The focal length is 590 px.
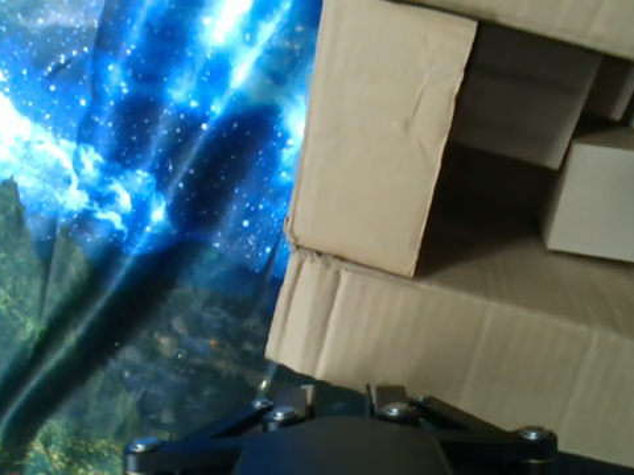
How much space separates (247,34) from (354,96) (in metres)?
0.16

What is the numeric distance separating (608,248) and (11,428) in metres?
0.49

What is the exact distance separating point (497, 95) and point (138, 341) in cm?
32.5

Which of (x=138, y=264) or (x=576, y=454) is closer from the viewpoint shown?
(x=576, y=454)

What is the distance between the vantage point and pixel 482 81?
290mm

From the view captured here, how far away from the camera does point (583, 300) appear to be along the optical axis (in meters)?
0.27

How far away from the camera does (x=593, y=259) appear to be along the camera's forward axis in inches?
12.44

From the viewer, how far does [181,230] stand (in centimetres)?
42.0

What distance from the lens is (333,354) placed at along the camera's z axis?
25.6 centimetres

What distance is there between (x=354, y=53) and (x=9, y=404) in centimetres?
45.2

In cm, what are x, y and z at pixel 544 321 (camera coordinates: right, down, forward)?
(9.4, 3.5, 24.3)

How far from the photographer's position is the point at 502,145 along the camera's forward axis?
0.982 ft

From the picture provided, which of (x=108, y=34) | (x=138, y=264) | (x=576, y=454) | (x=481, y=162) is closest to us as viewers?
(x=576, y=454)

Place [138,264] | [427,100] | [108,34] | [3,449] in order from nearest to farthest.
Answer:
1. [427,100]
2. [108,34]
3. [138,264]
4. [3,449]

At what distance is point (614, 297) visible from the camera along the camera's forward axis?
27.5cm

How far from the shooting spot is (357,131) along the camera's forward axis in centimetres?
23.1

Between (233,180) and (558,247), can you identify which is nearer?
(558,247)

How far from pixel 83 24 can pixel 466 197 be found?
0.26m

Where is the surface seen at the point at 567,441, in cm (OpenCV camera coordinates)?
(10.8, 8.8, 25.4)

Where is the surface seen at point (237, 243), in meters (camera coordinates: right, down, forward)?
(-0.056, 0.004, 0.421)

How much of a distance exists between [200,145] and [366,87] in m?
0.19

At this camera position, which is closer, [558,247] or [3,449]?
[558,247]

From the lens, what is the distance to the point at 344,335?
0.831 ft
